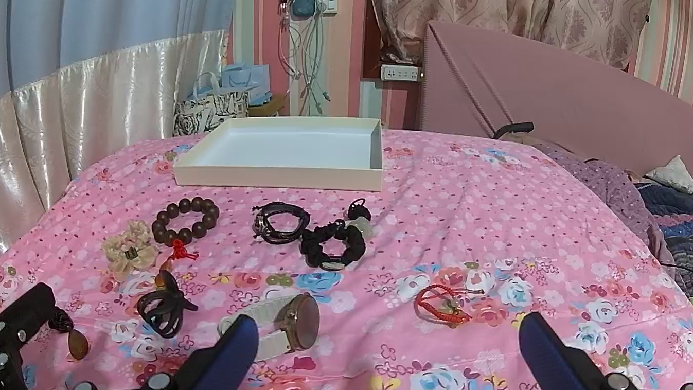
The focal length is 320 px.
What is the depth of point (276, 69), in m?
1.121
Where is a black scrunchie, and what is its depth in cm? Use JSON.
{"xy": [313, 240], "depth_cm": 33.0}
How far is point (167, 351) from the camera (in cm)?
20.2
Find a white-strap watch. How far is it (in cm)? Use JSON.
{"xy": [296, 312], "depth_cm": 21.9}
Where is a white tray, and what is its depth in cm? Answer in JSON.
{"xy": [278, 152], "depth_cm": 53.9}
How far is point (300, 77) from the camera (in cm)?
115.3
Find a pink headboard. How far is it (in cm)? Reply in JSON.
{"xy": [487, 80], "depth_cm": 110.9}
